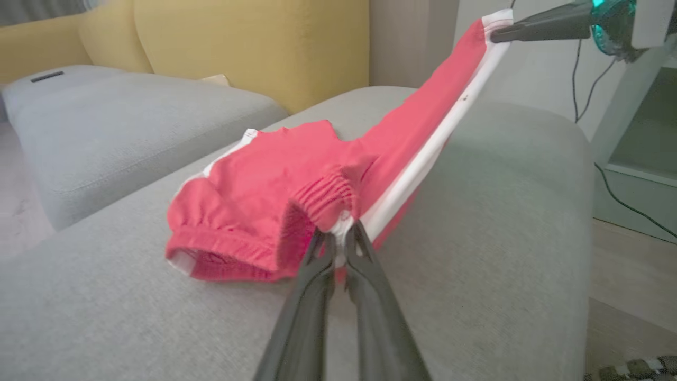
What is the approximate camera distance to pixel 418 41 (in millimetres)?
755

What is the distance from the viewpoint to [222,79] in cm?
90.4

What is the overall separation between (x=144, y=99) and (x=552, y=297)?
3.093ft

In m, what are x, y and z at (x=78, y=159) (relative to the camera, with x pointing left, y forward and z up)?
(0.505, 0.480, 0.084)

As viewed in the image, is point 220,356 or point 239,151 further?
point 239,151

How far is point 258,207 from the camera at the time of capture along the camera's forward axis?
0.811ft

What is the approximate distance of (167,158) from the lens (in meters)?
0.525

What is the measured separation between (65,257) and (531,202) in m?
0.482

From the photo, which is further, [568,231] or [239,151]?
[239,151]

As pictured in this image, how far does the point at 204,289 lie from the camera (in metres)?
0.196

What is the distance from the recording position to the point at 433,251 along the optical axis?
8.69 inches

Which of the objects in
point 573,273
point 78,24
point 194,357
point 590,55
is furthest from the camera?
point 78,24

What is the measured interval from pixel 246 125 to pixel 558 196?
0.625 m

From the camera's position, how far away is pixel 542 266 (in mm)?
220

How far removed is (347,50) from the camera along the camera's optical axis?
73.8 cm

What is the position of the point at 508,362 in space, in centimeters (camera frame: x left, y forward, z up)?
(-11.1, 16.4, -10.5)

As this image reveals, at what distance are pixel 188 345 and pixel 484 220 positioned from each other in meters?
0.265

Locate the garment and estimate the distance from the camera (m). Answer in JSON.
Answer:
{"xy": [249, 174], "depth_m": 0.301}
